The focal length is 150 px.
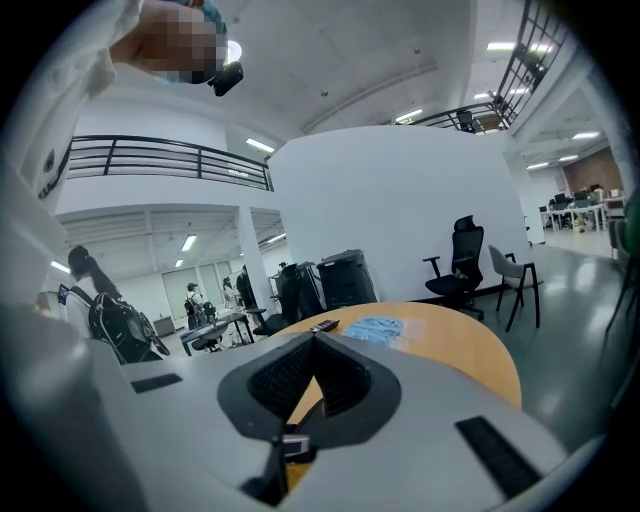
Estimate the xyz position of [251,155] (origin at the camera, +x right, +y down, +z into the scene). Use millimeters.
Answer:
(-2278, -3438, 4298)

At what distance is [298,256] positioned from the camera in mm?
2856

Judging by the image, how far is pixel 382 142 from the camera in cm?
180.6

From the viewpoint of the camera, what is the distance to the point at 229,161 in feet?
7.868

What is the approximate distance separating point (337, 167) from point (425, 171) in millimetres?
1312

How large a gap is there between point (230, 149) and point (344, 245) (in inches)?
181.50

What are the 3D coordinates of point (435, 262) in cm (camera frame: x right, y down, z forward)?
(144.2, 6.9, 159.5)

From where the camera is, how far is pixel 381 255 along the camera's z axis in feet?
6.818

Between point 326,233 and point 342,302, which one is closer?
point 342,302

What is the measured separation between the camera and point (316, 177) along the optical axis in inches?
95.78

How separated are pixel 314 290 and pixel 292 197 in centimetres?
178.8

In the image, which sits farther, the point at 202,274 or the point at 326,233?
the point at 202,274

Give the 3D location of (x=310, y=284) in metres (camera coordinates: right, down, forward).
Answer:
(-0.123, 0.406, 2.189)

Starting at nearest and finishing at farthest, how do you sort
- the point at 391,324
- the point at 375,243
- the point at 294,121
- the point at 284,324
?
1. the point at 391,324
2. the point at 284,324
3. the point at 375,243
4. the point at 294,121

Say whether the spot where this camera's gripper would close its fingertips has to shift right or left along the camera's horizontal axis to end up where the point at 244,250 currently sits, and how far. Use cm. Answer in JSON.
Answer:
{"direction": "left", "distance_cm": 123.5}

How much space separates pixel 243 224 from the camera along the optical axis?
231.2 centimetres

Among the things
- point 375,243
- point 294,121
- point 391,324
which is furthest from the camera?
point 294,121

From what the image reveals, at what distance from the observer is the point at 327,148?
7.380ft

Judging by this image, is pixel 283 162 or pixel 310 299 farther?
pixel 283 162

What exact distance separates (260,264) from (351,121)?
6.160 m

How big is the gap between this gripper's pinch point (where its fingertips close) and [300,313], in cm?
169.9

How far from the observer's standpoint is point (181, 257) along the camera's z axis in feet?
13.127

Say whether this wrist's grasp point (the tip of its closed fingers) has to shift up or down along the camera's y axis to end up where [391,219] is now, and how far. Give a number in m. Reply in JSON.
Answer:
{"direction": "up", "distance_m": 0.572}

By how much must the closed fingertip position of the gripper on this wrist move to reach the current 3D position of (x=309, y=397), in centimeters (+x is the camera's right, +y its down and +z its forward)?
(-1.9, 33.2, 21.8)

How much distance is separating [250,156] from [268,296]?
4690mm

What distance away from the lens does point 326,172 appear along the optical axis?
7.645 feet

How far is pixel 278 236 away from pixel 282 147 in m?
2.779
